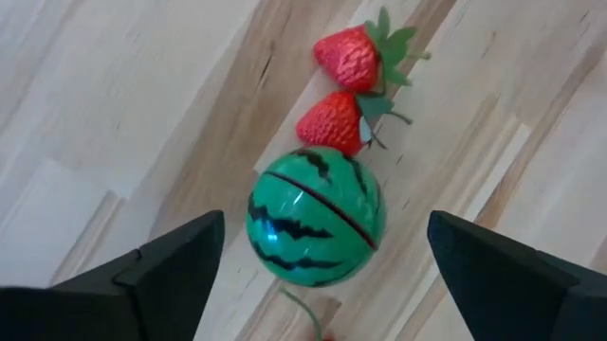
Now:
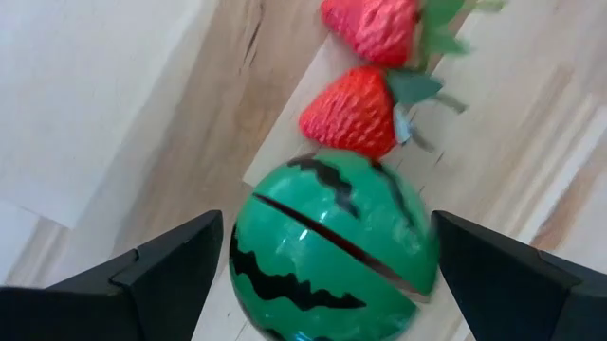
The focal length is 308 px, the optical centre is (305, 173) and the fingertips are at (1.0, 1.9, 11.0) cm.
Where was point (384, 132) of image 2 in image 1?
[353, 134]
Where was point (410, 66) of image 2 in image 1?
[374, 92]
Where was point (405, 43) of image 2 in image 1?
[369, 76]
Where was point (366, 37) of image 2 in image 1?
[344, 71]
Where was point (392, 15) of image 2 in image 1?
[360, 58]
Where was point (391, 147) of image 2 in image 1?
[360, 146]
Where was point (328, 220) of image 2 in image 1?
[314, 185]
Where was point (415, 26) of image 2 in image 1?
[378, 65]
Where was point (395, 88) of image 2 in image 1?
[361, 106]
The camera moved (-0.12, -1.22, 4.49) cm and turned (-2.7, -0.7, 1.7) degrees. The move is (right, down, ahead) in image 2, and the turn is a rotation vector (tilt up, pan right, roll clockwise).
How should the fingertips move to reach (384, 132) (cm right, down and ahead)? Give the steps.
Match in image 1: (353, 134)
Lens distortion: small
Corrected for the turn = (353, 134) rotated by (2.7, 0.7, -1.7) degrees = (356, 118)
Parallax in x = 356 - 384 = -28 px
Pixels from centre = 356 - 305 = 51 px
Depth = (focal length * move right - pixels from centre * move ahead) / parallax = (308 * (-0.12) - 51 * 4.49) / (-28) = (-36.96 - 228.99) / (-28) = -265.95 / (-28) = 9.5 cm
Right of the camera = (x - centre x) * depth / focal length = (384 - 305) * 9.5 / 308 = 2.4 cm
Down from the camera = (y - centre y) * depth / focal length = (132 - 173) * 9.5 / 308 = -1.3 cm
Offset = (right, down, depth) - fingertips = (2.4, -1.3, 9.5) - (1.0, 1.9, 11.0) = (1.4, -3.2, -1.5) cm
Is that point where the fingertips would close? no
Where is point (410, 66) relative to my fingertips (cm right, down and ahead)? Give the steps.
Match in image 1: (374, 92)
Lens distortion: small
Corrected for the turn = (374, 92) rotated by (2.7, 0.7, -1.7) degrees = (376, 74)
Parallax in x = 376 - 410 = -34 px
Pixels from centre = 376 - 305 = 71 px
Depth = (focal length * move right - pixels from centre * move ahead) / parallax = (308 * (-0.12) - 71 * 4.49) / (-34) = (-36.96 - 318.79) / (-34) = -355.75 / (-34) = 10.5 cm
Right of the camera = (x - centre x) * depth / focal length = (410 - 305) * 10.5 / 308 = 3.6 cm
Down from the camera = (y - centre y) * depth / focal length = (66 - 173) * 10.5 / 308 = -3.6 cm
Offset = (right, down, depth) - fingertips = (3.6, -3.6, 10.5) - (1.0, 1.9, 11.0) = (2.6, -5.5, -0.5) cm
Is that point where the fingertips would close? no
